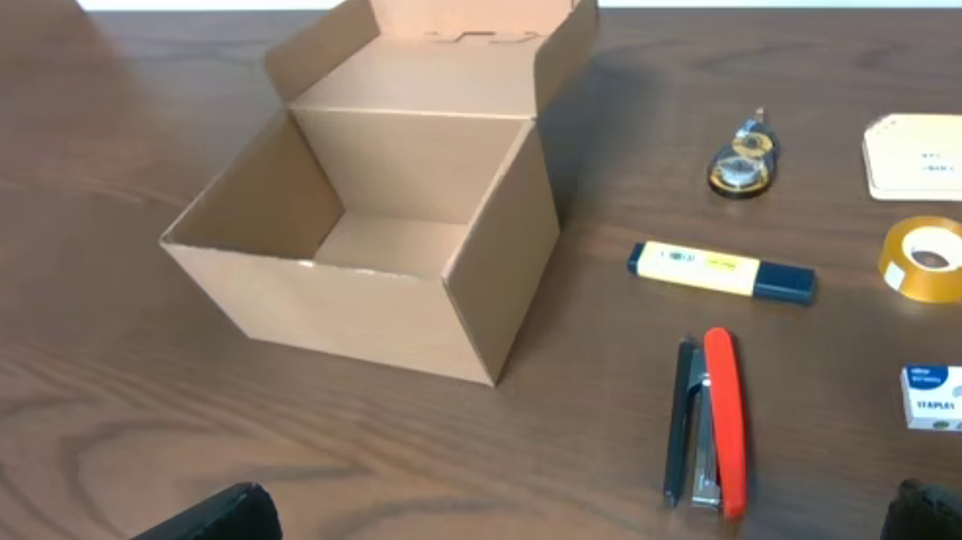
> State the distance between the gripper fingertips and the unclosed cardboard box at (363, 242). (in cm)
43.1 cm
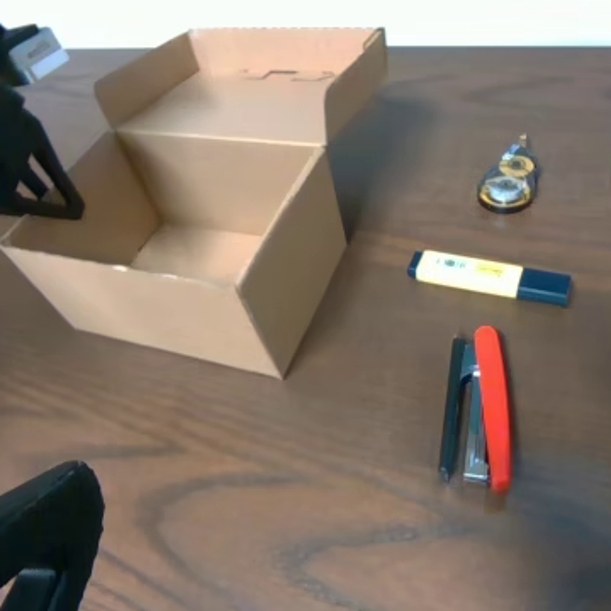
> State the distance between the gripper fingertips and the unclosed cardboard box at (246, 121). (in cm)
38.8 cm
